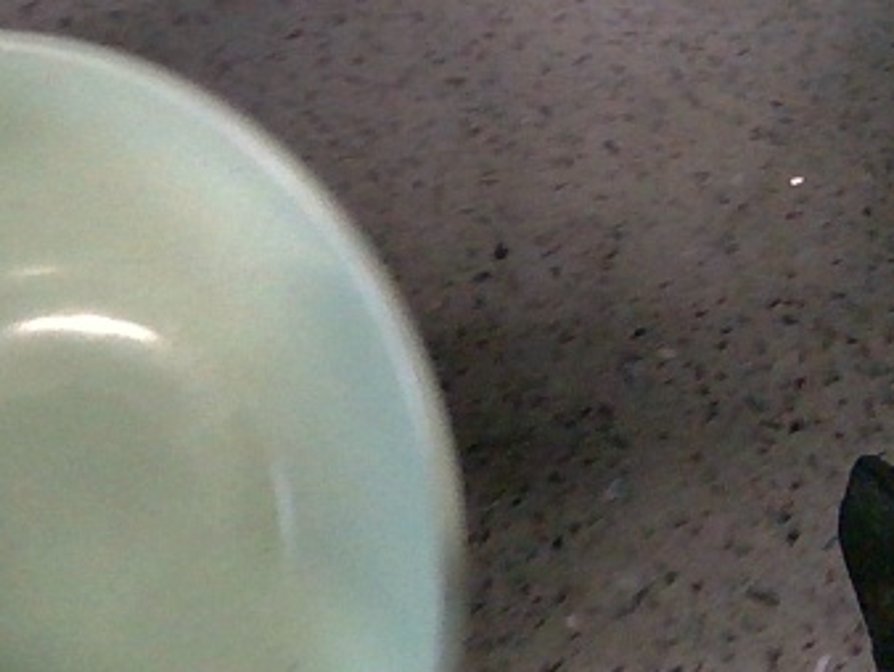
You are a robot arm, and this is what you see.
> Tell me the sideways offset of the green bowl at <6, 247> relative to the end effector. Answer in inches. Use signs: + is right.
-2.0
> Project the fingertip-to-green bowl at <6, 247> vector onto the approach axis: how long is it? Answer in inches.
2.1
